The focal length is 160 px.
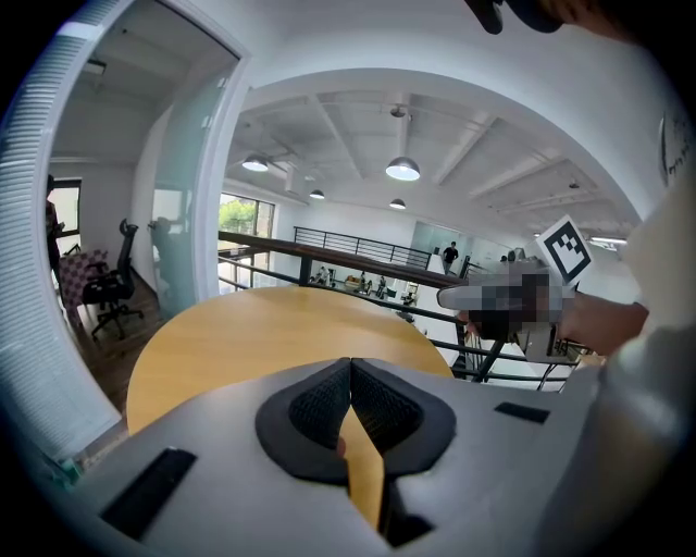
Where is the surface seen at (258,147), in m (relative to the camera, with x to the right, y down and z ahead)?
(-2.390, -3.503, 3.412)

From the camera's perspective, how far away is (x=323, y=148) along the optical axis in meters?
4.000

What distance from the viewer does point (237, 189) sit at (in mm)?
3918

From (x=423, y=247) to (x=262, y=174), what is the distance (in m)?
6.348

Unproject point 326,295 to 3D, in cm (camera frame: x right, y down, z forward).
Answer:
(-11.1, 10.0, 88.8)

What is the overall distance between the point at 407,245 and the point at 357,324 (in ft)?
20.042

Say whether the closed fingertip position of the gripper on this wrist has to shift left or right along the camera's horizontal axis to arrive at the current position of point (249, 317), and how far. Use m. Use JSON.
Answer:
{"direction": "left", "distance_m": 0.376}

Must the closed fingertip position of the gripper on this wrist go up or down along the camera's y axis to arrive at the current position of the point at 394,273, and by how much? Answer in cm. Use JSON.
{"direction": "up", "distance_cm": 7.2}

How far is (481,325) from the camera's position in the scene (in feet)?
0.610

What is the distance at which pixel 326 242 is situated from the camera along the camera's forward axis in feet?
22.073

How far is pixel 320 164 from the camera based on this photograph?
498.9 centimetres

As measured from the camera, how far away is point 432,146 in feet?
10.655

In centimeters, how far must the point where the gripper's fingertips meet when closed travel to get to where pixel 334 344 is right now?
44.4

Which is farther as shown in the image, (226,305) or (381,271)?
(381,271)

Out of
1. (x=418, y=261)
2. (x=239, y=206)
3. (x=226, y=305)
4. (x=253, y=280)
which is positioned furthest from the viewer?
(x=418, y=261)

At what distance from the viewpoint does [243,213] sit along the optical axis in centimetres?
478.7

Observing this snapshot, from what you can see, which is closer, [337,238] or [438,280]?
[438,280]

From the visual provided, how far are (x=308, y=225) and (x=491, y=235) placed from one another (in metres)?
7.591

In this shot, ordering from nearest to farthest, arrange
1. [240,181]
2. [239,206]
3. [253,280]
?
[240,181]
[239,206]
[253,280]

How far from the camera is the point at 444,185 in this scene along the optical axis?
5.158 meters

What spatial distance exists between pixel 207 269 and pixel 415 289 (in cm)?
617.4

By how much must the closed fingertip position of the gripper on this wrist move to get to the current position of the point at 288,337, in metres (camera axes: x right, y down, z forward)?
(-0.198, 0.145, 0.390)

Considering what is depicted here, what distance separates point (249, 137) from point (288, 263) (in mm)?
4436

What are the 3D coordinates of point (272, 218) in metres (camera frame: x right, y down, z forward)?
(-3.039, -2.410, 6.138)

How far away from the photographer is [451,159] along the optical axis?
345.1cm

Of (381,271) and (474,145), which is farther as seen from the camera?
(474,145)

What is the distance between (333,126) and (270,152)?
7.307ft
